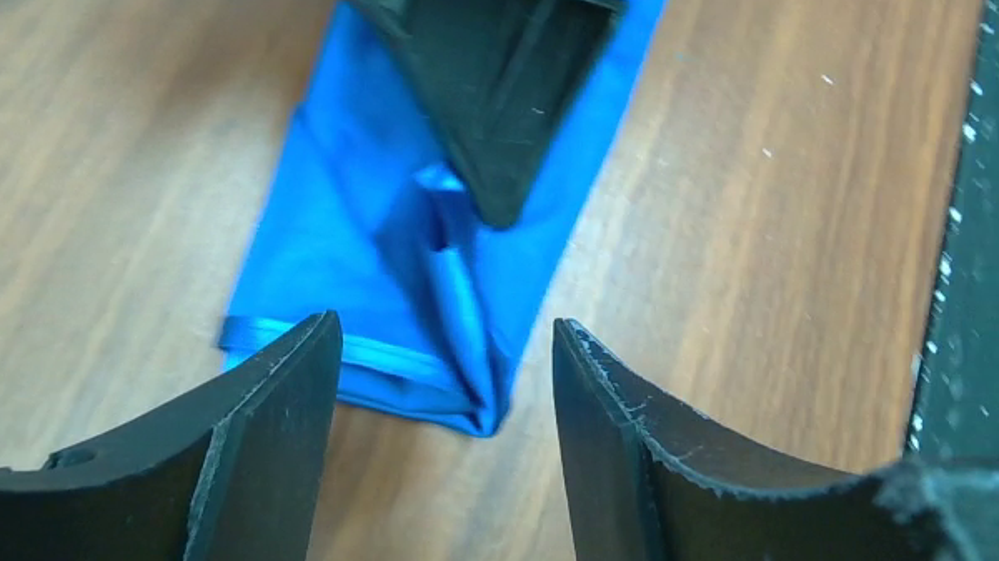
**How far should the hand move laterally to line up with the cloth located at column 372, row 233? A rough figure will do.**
3 cm left

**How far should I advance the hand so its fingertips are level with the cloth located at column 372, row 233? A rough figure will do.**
approximately 6 cm

